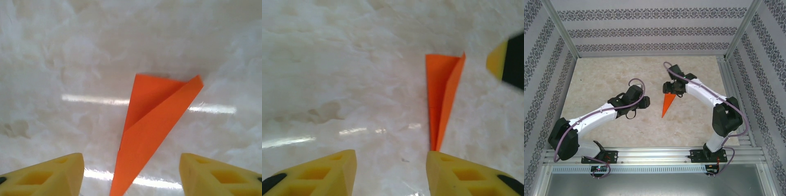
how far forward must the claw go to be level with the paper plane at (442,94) 187 mm.
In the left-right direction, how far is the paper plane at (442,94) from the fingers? Right by 88 mm.
